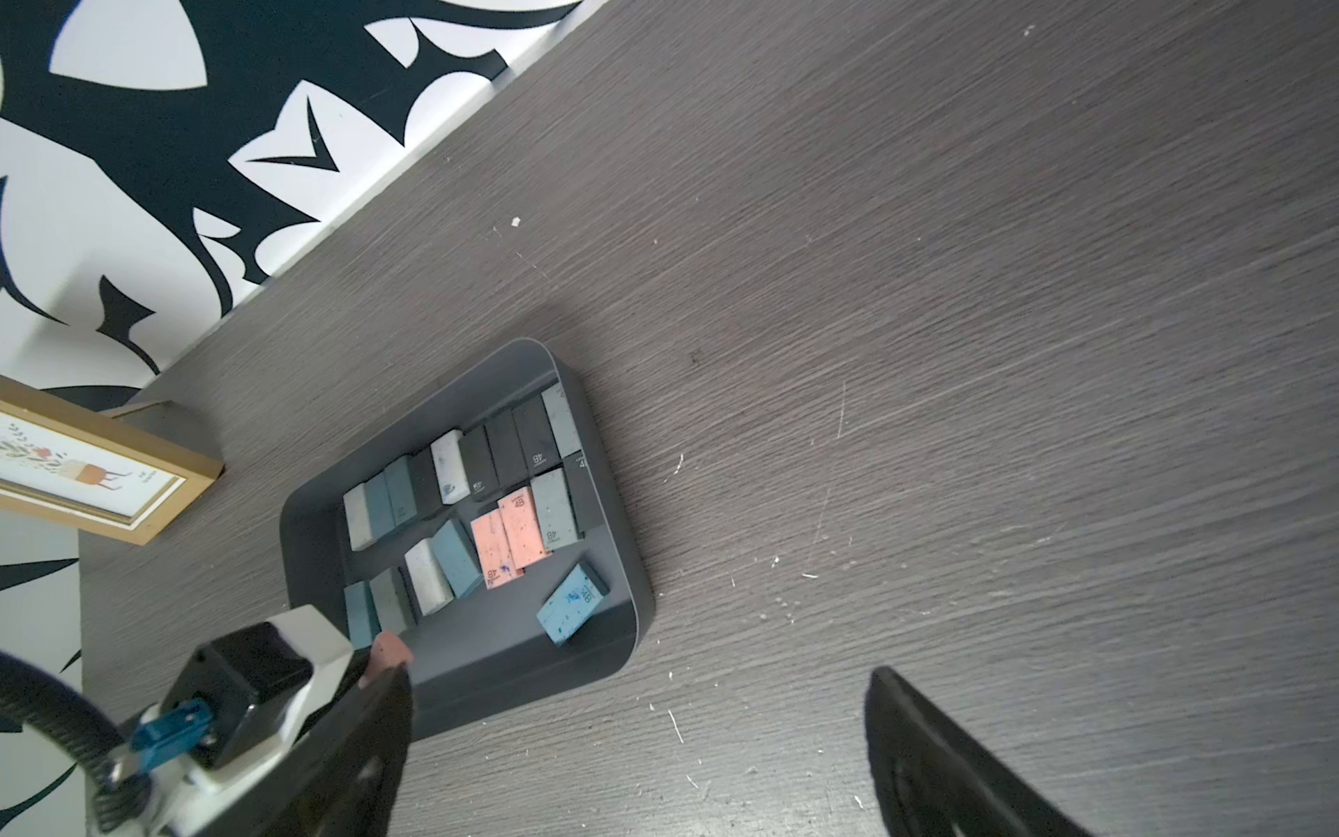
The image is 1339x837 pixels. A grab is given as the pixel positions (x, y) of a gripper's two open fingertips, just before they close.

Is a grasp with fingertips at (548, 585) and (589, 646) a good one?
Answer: Yes

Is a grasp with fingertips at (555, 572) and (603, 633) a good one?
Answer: Yes

